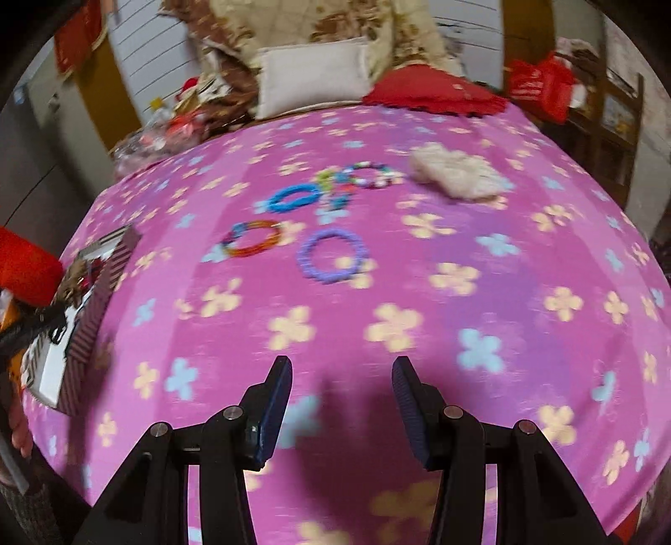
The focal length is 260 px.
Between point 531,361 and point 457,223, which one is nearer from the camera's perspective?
point 531,361

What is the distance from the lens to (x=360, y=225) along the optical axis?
0.870 feet

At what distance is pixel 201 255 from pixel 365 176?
235 mm

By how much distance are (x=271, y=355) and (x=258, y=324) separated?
0.110ft

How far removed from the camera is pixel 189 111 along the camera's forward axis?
71.5cm

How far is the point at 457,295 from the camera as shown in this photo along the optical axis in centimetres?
20.1

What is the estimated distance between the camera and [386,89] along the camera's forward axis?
0.55 metres

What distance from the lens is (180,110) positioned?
0.70 m

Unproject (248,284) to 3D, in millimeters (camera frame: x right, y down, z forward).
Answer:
(-87, -13, 242)

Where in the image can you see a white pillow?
[313,73]

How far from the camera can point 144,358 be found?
211 millimetres

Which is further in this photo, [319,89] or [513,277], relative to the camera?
[319,89]

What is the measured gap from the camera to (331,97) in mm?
668

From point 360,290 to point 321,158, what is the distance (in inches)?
10.82

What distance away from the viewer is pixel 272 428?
7.9cm

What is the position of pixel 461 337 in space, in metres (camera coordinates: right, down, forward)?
(0.095, 0.030, 0.180)

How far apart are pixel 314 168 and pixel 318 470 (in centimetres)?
37.8

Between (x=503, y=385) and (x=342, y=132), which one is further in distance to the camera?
(x=342, y=132)
